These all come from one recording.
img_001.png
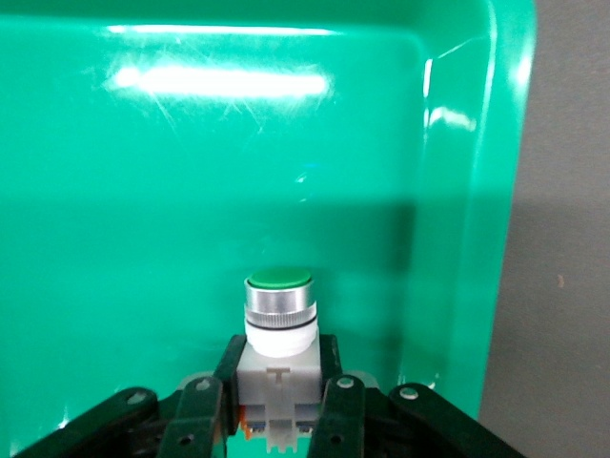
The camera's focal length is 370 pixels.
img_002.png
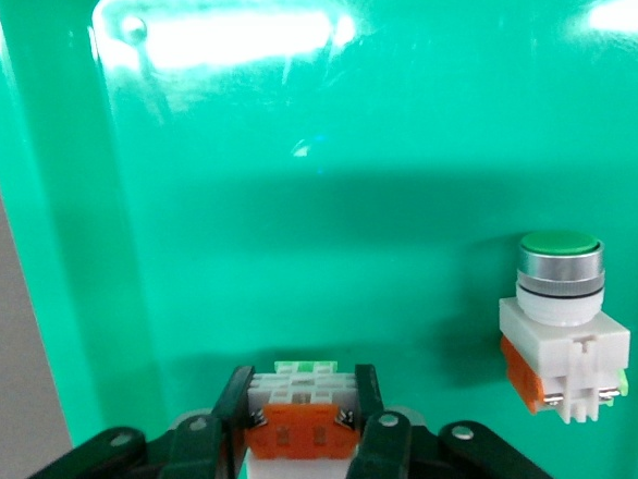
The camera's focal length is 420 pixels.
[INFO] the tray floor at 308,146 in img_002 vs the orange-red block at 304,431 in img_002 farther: The tray floor
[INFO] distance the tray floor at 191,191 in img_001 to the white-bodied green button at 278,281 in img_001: 5.5 centimetres
